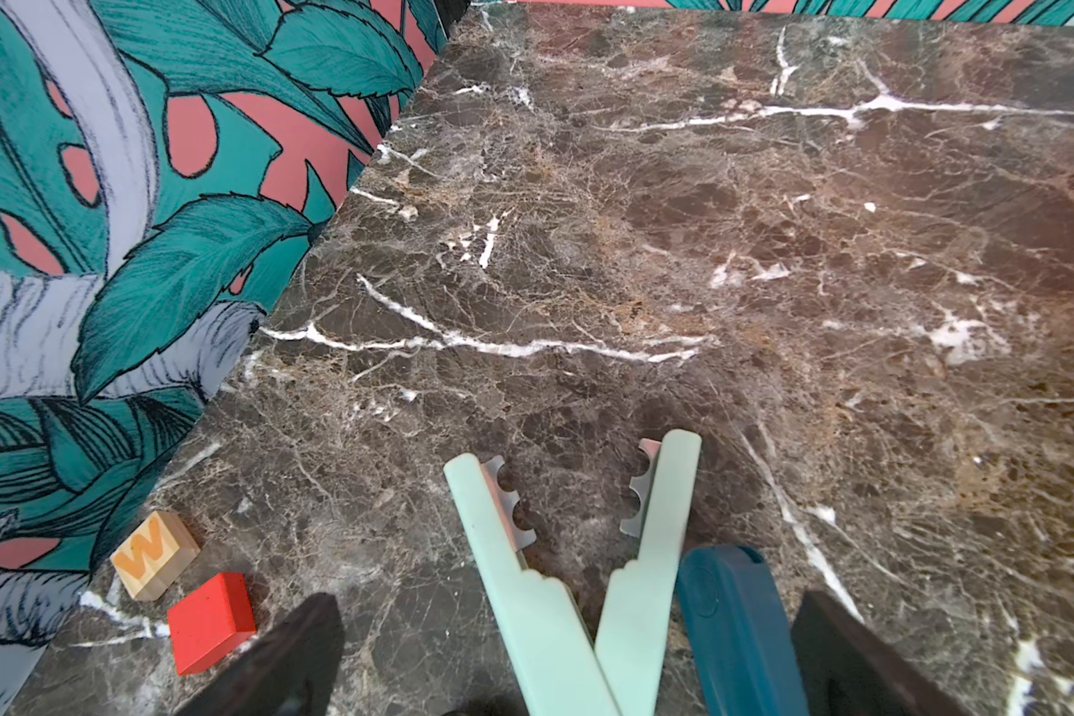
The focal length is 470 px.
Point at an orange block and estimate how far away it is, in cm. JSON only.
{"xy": [159, 547], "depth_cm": 24.2}
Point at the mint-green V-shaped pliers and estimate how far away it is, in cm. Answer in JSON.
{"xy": [591, 689], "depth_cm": 17.5}
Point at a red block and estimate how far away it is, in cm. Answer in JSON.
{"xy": [210, 620], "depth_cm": 22.1}
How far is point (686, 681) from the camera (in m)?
0.193
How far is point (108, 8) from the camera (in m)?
0.248
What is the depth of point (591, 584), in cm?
21.5
